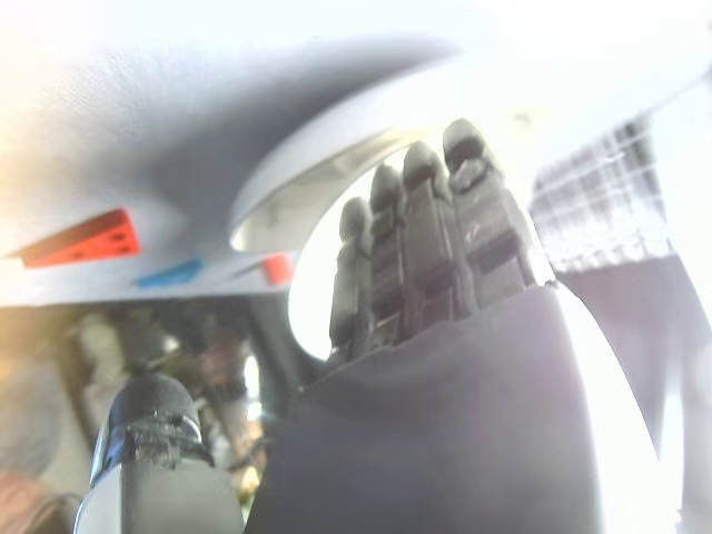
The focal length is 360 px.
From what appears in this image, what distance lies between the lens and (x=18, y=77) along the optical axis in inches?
3.14

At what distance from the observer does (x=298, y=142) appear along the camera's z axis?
12.8cm

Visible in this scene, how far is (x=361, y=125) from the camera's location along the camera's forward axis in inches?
4.76

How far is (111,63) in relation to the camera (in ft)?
0.289

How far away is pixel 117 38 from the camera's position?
0.269 ft

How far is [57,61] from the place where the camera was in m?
0.080

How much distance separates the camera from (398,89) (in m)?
0.122

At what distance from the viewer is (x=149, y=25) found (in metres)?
0.082
